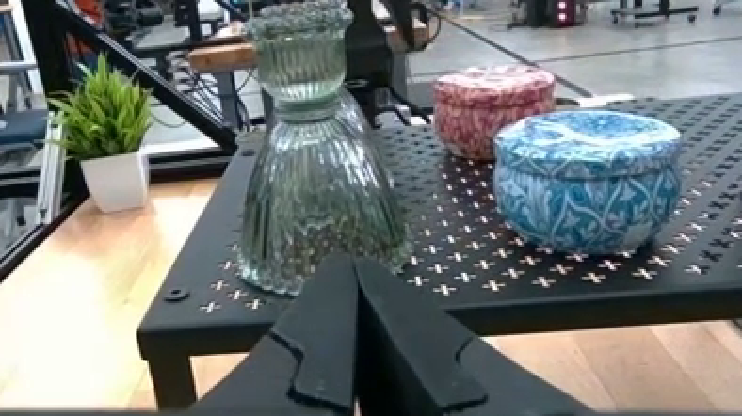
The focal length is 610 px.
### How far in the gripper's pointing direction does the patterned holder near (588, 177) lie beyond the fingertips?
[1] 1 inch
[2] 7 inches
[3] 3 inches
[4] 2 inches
3

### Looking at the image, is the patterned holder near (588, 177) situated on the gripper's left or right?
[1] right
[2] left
1

